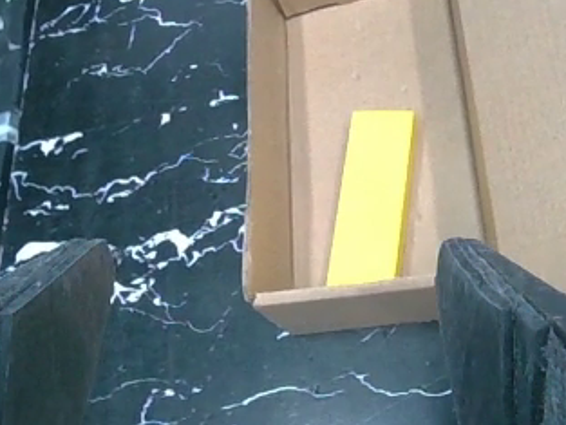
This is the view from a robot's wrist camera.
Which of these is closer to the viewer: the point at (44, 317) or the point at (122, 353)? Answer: the point at (44, 317)
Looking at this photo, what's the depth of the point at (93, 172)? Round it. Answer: 15 inches
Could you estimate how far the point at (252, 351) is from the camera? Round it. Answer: 13 inches
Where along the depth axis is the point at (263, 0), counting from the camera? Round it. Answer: 14 inches
